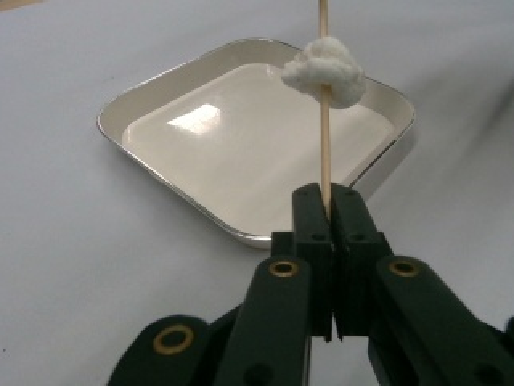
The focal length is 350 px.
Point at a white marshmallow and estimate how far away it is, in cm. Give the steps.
Location: (323, 65)
Opposite edges: (315, 97), (341, 45)
Span in pixels = √((341 - 315)² + (97 - 45)²) = 58 px
Real span ≈ 2.1 cm
Depth = focal length × real span / span in pixels = 350 × 2.1 / 58 = 12.7 cm
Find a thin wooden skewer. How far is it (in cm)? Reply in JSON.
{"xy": [326, 193], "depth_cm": 10.3}
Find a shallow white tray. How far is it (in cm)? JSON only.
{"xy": [216, 126], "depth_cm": 22.3}
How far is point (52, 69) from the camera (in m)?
0.265
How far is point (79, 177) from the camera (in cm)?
19.2
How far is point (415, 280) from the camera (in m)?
0.067
